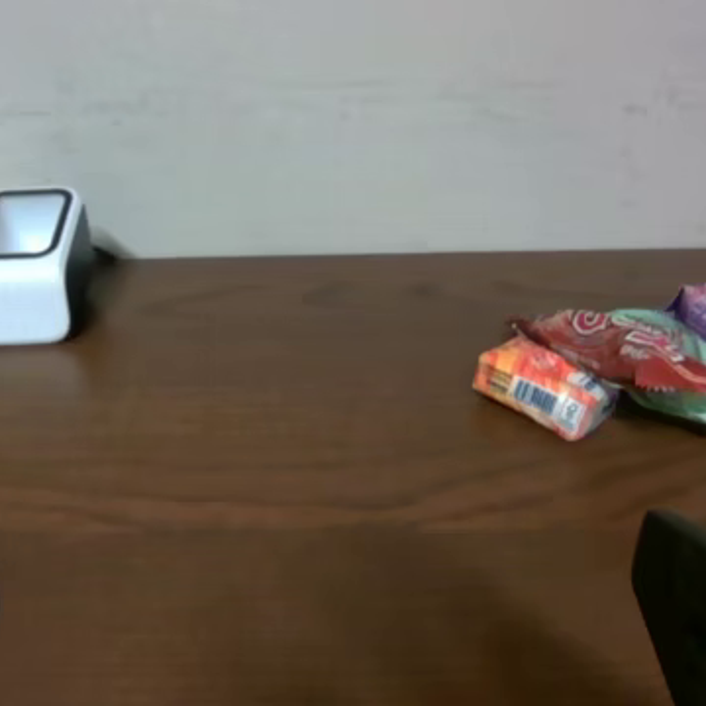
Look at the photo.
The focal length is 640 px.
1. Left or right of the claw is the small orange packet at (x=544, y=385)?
right
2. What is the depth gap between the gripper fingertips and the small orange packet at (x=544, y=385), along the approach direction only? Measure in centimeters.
26.2
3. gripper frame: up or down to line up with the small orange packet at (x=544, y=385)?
down
